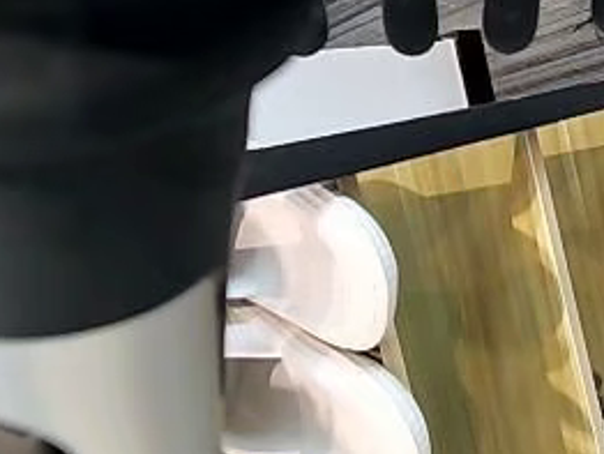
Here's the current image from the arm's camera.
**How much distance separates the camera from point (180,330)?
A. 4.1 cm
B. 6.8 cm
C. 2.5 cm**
B

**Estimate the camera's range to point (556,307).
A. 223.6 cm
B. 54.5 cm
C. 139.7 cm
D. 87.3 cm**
B

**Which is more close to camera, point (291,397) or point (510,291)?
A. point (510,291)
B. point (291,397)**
B

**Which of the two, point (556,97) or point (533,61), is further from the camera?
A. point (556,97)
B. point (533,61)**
B

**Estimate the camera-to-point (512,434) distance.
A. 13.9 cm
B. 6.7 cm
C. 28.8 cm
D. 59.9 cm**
D

